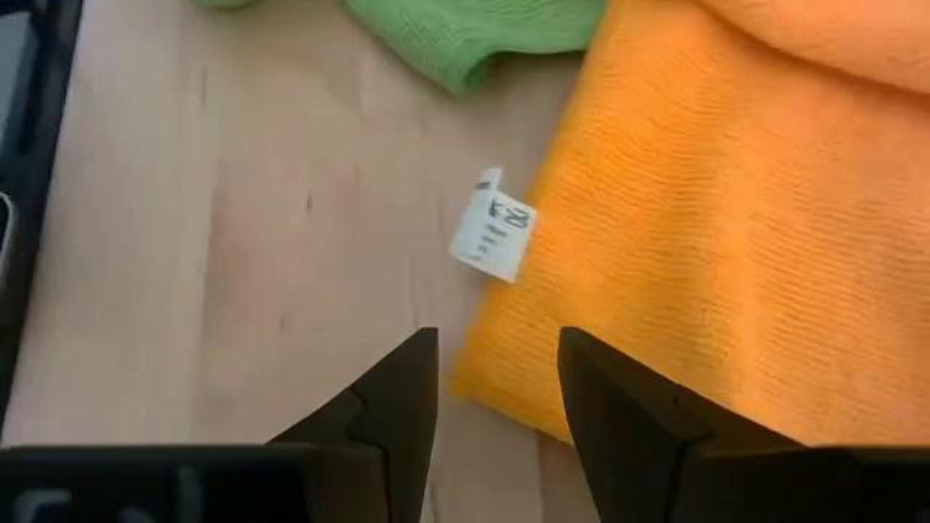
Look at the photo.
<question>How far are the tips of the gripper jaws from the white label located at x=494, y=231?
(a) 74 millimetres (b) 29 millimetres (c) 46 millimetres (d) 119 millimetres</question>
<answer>b</answer>
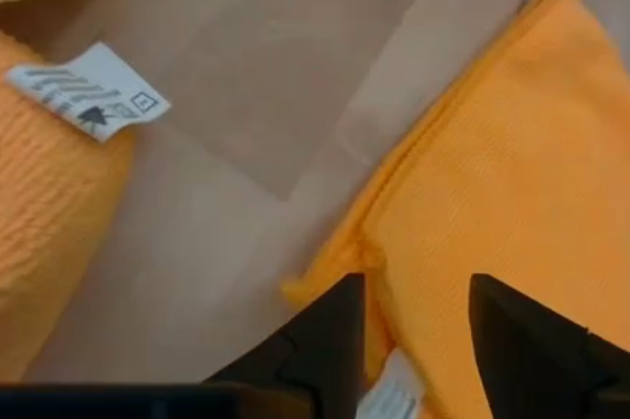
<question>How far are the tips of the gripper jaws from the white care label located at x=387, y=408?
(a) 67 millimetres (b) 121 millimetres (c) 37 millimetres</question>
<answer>c</answer>
